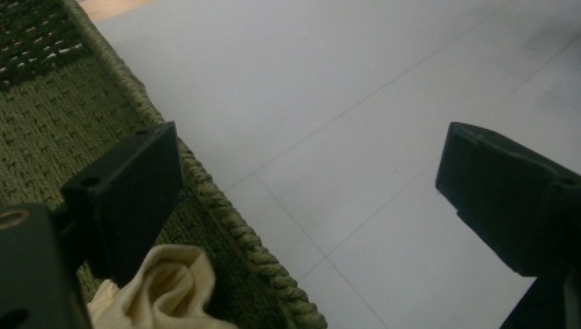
the cloth at (165,288) camera depth	16.5 centimeters
camera range to the spot at pixel (128,148)	7.5 centimeters
the spot at pixel (266,310)/the spot at pixel (39,158) closer to camera	the spot at pixel (266,310)
lens-to-spot at pixel (19,118) distance	27.1 centimeters
the spot at pixel (60,67) distance to camera	30.9 centimeters
